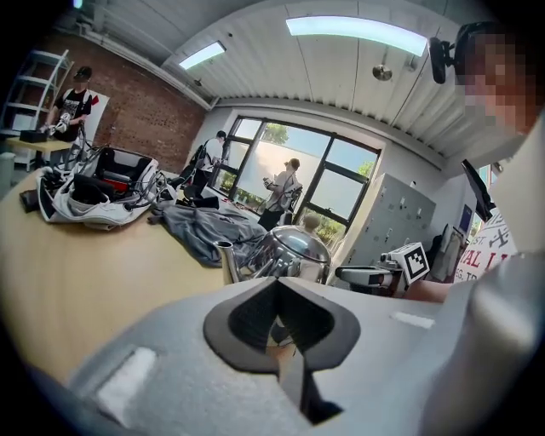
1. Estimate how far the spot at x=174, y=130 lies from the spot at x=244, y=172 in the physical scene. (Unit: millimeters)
2420 mm
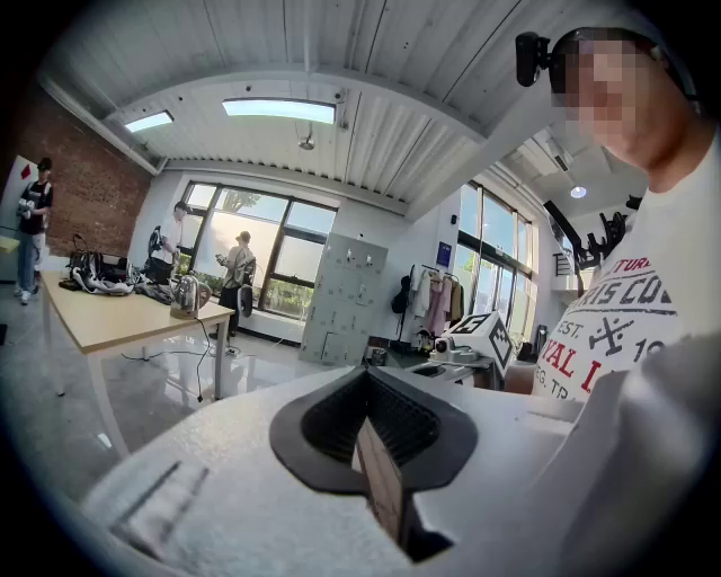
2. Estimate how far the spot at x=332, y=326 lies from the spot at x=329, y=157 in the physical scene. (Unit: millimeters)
2433 mm
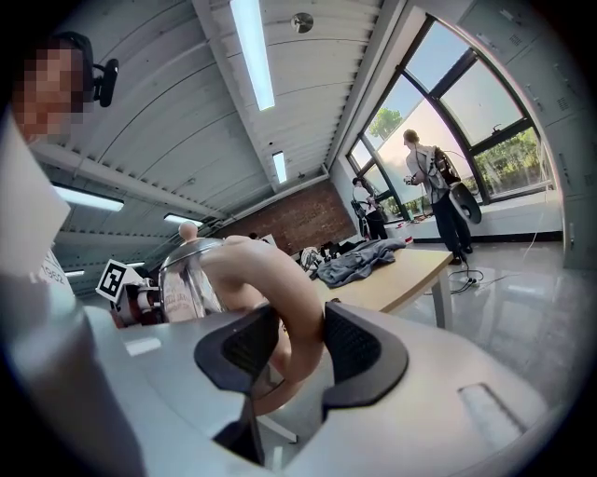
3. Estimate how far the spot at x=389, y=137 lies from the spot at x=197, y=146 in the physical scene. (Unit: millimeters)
3244 mm
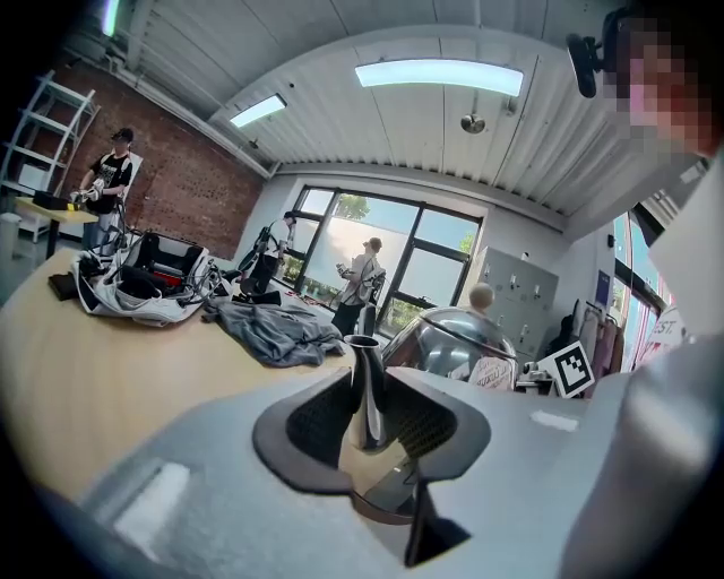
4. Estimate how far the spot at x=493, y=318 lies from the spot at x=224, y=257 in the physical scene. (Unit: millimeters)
4934 mm
